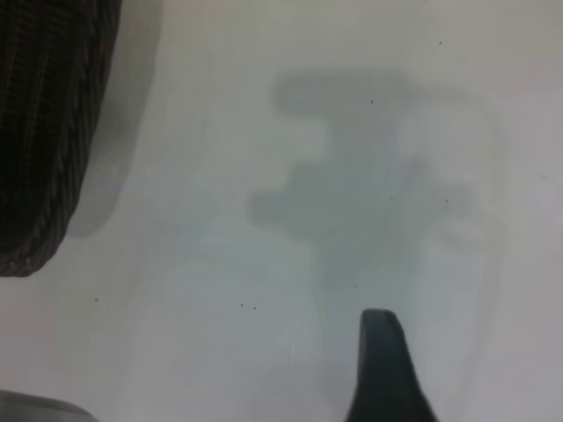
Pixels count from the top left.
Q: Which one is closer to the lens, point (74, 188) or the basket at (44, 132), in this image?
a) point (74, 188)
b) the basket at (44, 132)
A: a
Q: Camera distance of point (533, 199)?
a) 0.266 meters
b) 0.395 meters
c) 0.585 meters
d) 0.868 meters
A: b
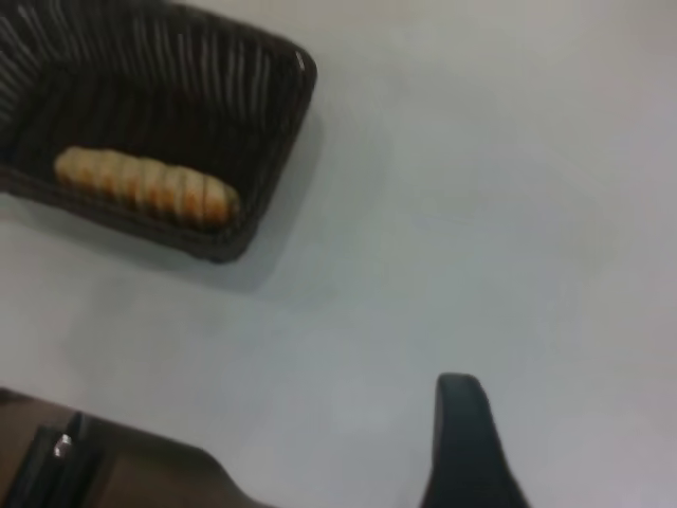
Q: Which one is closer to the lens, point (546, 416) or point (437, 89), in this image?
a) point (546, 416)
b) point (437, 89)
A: a
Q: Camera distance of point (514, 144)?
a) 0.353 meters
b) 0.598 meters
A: b
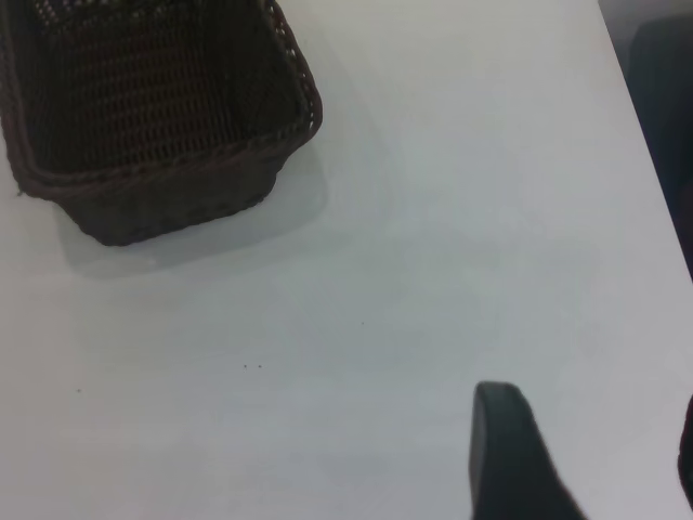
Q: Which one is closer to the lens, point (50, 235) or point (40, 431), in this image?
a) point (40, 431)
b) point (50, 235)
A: a
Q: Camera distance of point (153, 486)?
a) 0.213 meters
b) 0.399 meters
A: b
